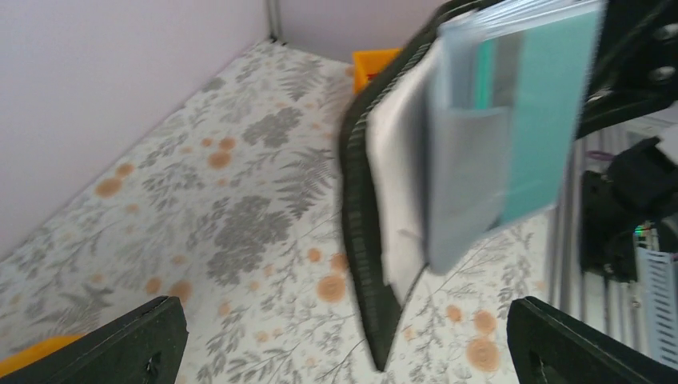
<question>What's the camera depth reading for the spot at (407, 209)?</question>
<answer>105 mm</answer>
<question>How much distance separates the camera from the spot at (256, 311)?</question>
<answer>446 mm</answer>
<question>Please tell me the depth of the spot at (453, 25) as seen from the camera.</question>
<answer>112 mm</answer>
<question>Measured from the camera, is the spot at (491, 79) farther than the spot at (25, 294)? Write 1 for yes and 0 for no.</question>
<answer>0</answer>
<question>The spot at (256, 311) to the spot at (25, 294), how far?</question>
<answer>307 mm</answer>
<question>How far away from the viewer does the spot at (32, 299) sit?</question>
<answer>449 mm</answer>
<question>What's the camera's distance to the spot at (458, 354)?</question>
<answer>419 mm</answer>
